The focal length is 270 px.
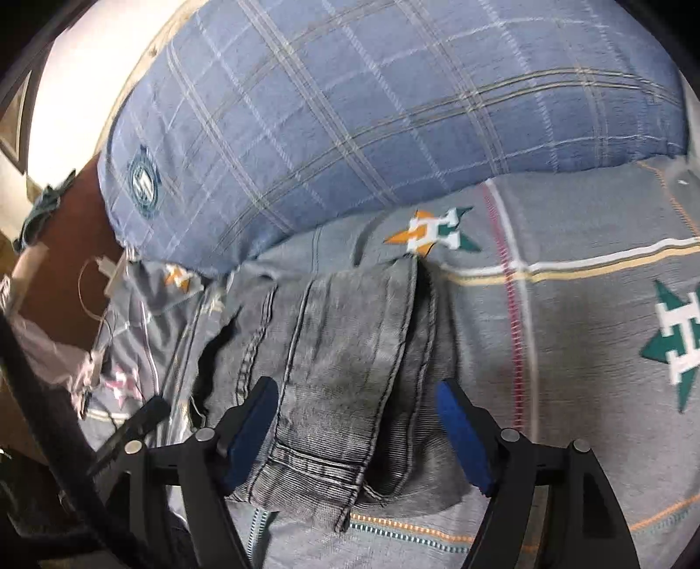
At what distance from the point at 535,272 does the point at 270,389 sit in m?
0.196

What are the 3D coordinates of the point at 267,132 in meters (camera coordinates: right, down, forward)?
(-0.112, -0.225, 0.279)

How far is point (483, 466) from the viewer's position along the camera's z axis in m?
0.063

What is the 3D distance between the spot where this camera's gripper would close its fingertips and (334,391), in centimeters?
3.2

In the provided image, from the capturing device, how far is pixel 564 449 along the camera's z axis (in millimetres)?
60

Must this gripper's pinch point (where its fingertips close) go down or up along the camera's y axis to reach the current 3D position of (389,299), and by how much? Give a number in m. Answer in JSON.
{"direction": "up", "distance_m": 0.042}

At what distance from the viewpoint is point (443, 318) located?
0.643 ft

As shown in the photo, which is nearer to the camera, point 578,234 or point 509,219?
point 578,234

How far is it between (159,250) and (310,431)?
569 millimetres

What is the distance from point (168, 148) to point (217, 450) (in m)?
0.482

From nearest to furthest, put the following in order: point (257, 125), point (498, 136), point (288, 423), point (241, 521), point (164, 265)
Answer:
point (288, 423) < point (241, 521) < point (498, 136) < point (257, 125) < point (164, 265)

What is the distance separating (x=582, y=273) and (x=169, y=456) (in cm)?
26.0

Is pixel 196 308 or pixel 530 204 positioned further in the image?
pixel 196 308

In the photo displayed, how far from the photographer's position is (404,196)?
32.3 cm

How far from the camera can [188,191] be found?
36.4 centimetres

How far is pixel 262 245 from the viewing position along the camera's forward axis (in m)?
0.427

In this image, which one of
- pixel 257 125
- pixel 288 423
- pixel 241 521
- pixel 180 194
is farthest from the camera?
pixel 180 194

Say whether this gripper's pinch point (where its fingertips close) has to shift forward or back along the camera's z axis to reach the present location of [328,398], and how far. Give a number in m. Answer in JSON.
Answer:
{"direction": "forward", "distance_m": 0.024}

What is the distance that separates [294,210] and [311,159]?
0.084 metres

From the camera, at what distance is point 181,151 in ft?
1.029

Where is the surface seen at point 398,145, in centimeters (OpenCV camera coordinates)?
(5.0, -18.5, 26.4)

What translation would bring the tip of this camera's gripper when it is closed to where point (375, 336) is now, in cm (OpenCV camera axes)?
(1.2, -1.8, 3.9)

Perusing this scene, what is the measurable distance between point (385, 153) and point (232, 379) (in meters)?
0.285

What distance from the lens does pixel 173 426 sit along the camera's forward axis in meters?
0.325

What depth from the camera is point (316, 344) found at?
0.597 feet

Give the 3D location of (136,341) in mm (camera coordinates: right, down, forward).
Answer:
(-443, 69, 411)

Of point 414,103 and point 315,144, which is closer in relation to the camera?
point 414,103
